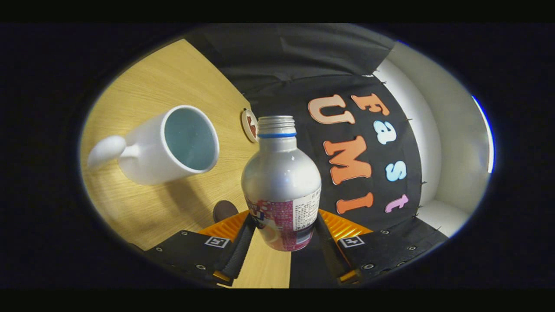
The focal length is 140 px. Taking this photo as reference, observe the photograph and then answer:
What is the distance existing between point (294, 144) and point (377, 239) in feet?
0.35

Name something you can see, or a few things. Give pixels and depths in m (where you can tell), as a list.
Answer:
- silver bottle (281, 182): 0.095 m
- white wall (438, 130)
- white cup (167, 145)
- round coaster (249, 125)
- wooden table (143, 86)

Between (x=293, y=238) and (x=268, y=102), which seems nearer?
(x=293, y=238)

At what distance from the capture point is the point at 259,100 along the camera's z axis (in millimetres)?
840

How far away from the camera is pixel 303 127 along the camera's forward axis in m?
0.80

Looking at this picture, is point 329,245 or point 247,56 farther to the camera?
point 247,56

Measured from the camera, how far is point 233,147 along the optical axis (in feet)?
1.53

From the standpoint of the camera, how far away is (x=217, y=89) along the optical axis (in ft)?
1.35

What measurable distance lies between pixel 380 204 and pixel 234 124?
3.208 ft

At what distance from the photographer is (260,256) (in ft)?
1.15

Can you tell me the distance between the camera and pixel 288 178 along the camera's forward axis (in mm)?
96

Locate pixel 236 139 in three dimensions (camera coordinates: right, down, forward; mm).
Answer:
(-174, -83, 515)

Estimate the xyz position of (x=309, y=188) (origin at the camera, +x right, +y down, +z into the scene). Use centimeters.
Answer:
(2.1, 2.6, 10.2)

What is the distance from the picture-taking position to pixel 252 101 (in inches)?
33.35

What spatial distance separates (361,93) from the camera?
760 mm

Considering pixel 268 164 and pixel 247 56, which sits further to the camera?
pixel 247 56

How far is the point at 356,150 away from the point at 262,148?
2.567ft

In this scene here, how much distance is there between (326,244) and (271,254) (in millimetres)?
523
